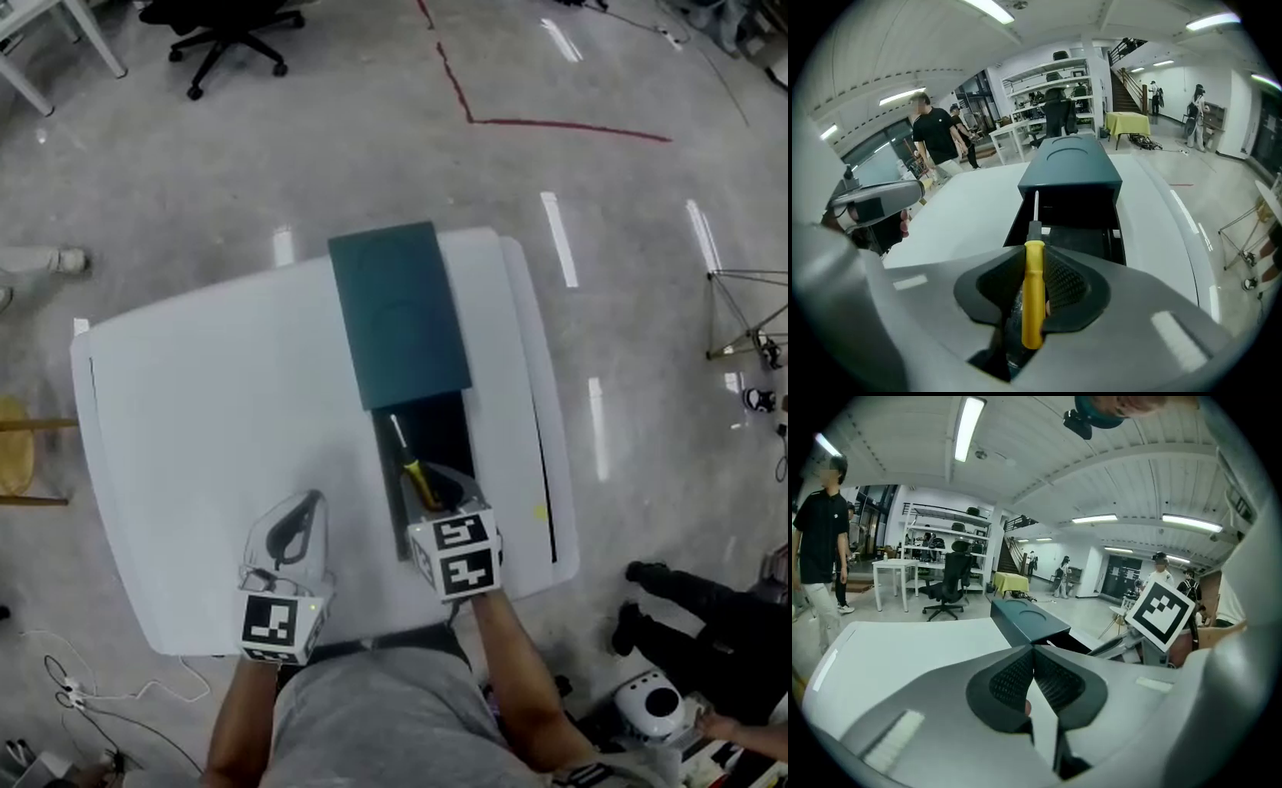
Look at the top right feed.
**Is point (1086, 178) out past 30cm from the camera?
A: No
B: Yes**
A

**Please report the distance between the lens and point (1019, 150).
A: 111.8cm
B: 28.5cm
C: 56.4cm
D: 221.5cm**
D

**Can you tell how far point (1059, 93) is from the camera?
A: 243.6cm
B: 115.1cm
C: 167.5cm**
B

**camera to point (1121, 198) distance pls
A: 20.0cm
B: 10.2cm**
A

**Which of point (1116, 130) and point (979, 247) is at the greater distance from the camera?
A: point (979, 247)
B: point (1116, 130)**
B

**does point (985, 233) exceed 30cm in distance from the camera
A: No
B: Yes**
A

